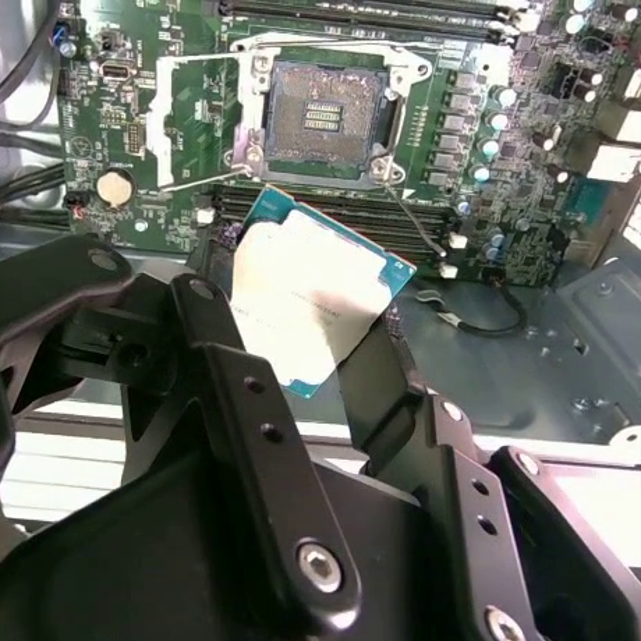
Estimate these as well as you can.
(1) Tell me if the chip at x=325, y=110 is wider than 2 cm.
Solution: Yes
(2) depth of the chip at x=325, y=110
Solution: I'd say 29.1 cm.
